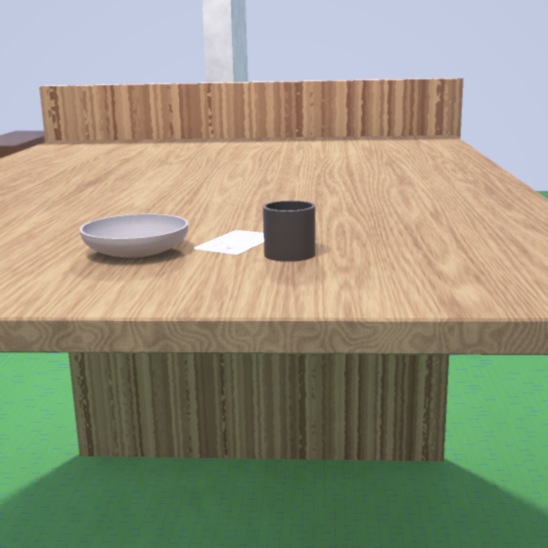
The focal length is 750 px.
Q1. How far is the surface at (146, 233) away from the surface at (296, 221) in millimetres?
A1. 182

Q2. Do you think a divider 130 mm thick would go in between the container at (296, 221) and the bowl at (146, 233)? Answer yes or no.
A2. No

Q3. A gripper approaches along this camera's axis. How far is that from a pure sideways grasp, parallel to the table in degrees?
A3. 17

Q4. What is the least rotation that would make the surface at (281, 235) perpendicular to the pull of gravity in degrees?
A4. 90

